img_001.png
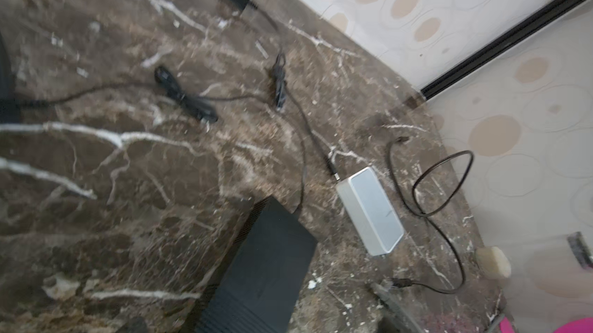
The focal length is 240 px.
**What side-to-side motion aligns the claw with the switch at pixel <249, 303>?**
Close to 0.8 cm left.

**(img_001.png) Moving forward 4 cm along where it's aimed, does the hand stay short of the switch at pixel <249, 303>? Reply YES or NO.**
YES

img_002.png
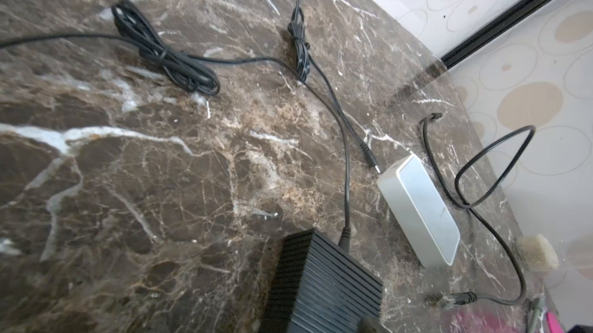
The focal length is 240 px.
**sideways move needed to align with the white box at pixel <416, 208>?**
Approximately 15.3 cm right.

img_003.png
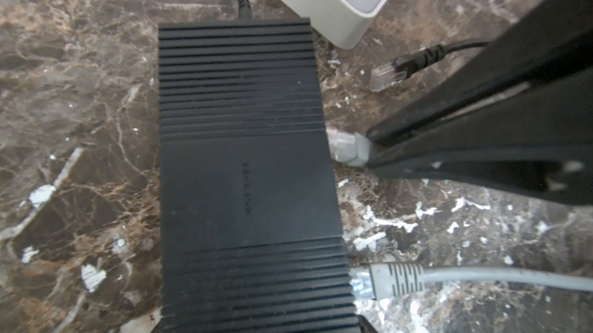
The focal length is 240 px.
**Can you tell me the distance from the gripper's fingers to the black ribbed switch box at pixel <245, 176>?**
The gap is 5.8 cm.

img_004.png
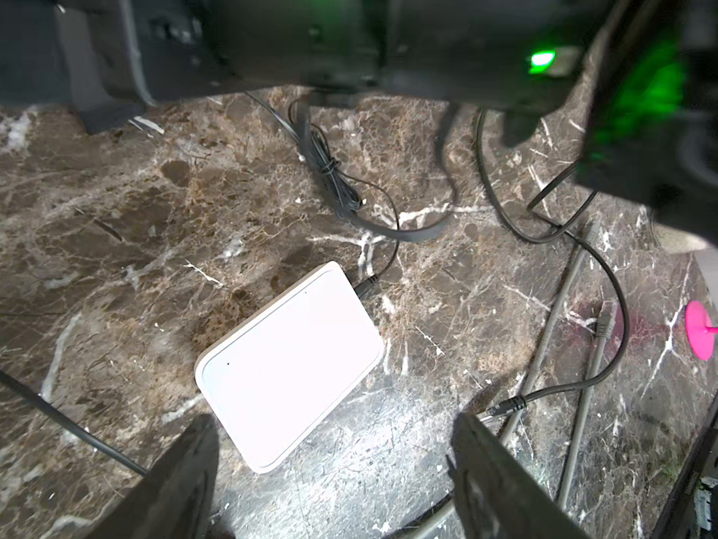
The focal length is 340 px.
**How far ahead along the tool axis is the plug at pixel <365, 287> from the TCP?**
Approximately 14.2 cm.

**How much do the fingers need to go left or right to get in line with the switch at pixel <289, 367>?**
Should be 2.5 cm left.

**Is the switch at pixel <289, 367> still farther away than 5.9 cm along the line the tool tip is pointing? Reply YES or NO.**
YES

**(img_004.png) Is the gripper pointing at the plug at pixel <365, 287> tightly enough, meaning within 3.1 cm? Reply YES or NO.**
NO

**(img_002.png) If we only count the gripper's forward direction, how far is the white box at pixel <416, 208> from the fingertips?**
Around 13.6 cm to go.

